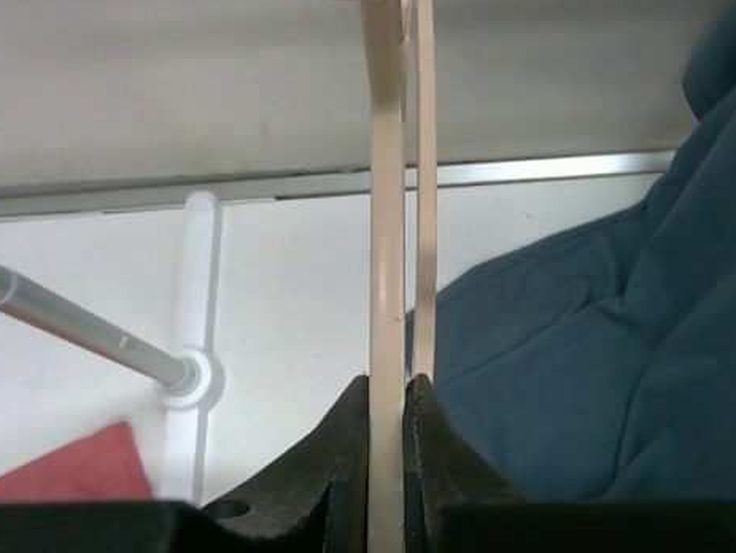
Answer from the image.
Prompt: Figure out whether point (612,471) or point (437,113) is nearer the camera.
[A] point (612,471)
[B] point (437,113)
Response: A

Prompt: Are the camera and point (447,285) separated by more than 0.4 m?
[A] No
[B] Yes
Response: B

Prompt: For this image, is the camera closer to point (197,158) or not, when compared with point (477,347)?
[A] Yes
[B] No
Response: B

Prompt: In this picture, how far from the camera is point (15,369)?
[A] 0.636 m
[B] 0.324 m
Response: A

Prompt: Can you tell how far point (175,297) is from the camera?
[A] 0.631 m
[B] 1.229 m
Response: A

